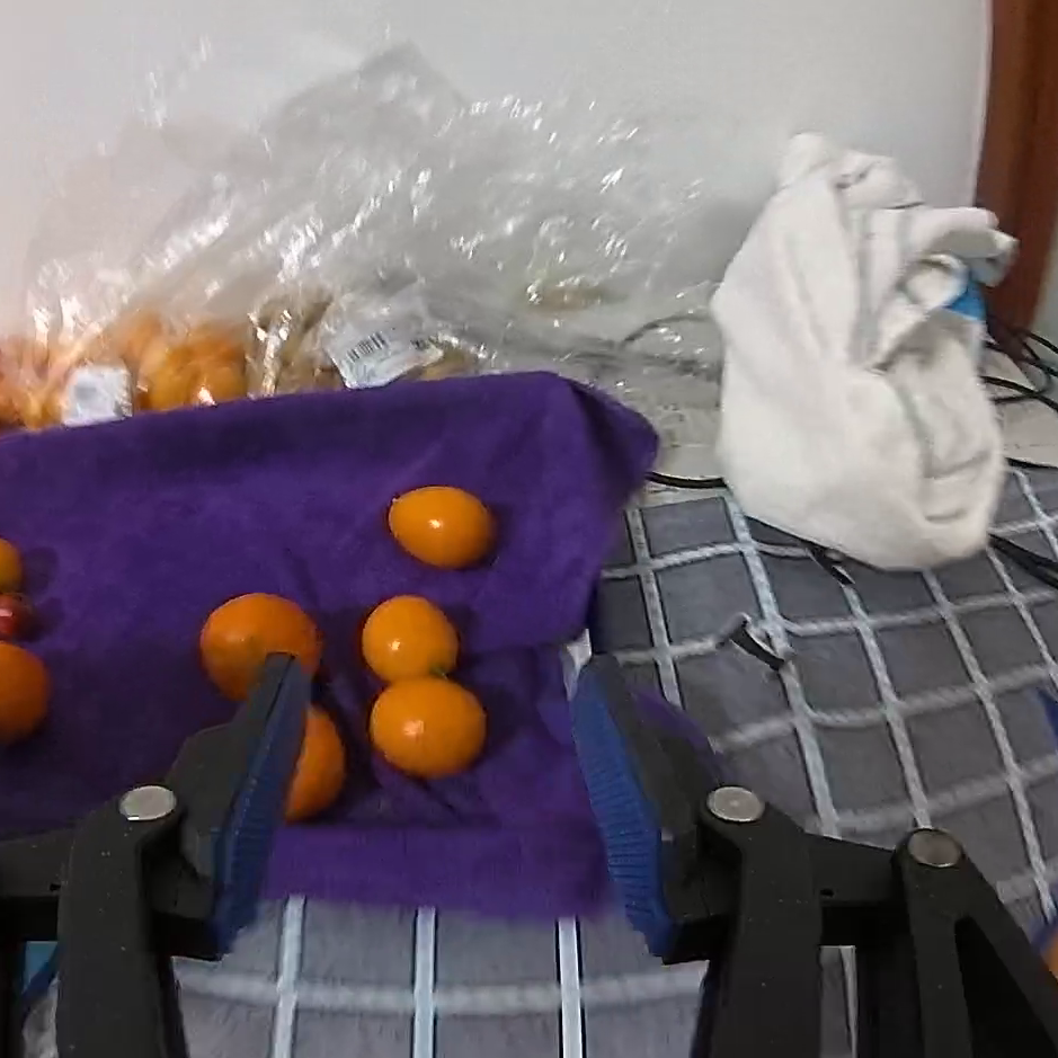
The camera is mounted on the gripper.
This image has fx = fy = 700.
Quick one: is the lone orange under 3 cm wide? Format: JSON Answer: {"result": false}
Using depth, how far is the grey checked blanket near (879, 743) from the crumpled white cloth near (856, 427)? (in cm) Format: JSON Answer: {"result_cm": 11.2}
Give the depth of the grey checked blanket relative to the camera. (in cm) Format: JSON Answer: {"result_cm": 19.2}
